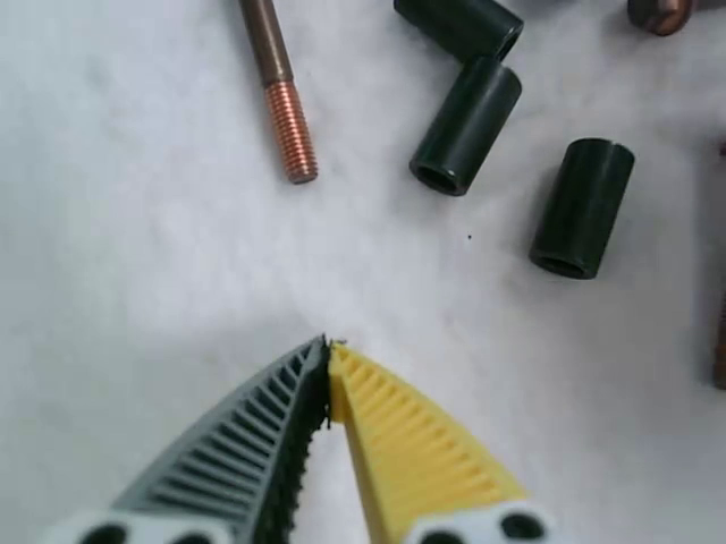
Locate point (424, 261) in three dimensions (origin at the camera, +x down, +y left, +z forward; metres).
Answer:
(-0.003, -0.017, 0.147)

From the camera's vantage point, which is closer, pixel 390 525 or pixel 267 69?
pixel 390 525

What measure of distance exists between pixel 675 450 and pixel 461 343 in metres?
0.063

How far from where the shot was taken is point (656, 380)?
5.55 inches

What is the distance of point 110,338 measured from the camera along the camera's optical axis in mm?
144

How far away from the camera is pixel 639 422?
0.139 meters

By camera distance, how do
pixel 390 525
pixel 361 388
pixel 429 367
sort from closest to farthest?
pixel 390 525
pixel 361 388
pixel 429 367

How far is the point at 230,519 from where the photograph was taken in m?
0.078

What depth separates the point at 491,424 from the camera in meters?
0.139

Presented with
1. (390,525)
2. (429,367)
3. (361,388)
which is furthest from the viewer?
(429,367)

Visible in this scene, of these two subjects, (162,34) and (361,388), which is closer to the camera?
(361,388)

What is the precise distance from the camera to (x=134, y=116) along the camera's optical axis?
0.507 ft

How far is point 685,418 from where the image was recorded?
0.139 metres

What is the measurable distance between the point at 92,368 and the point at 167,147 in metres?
0.067

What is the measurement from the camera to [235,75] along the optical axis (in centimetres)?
15.6

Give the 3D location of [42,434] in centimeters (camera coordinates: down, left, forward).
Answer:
(4.4, 8.8, 14.0)

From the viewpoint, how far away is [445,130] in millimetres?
141

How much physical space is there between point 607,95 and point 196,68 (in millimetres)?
124

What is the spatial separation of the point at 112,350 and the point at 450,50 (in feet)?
0.424

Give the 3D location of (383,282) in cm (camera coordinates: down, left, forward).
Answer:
(0.3, -0.5, 14.6)

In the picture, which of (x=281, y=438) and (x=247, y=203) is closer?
(x=281, y=438)

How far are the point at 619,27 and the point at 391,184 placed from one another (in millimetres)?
85

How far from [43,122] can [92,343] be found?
6.9 centimetres
